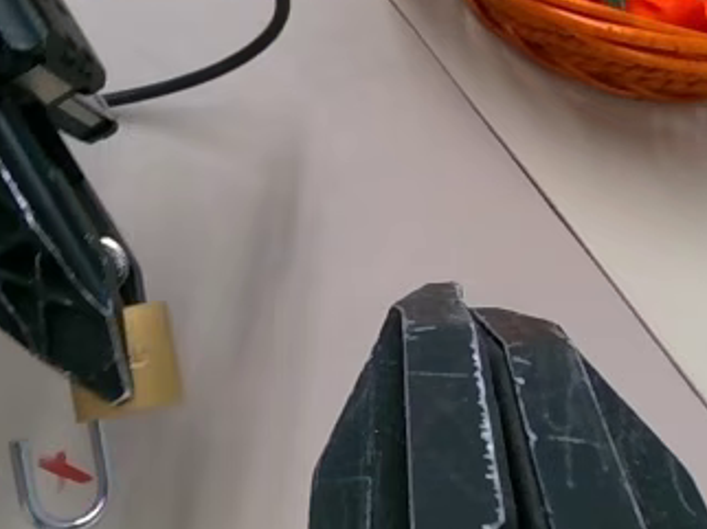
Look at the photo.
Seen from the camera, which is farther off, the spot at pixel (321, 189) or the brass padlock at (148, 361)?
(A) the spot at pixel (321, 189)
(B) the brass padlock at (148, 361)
A
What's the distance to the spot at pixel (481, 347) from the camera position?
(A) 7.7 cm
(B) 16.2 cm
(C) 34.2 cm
A
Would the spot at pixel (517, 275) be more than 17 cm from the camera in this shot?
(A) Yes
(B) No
A
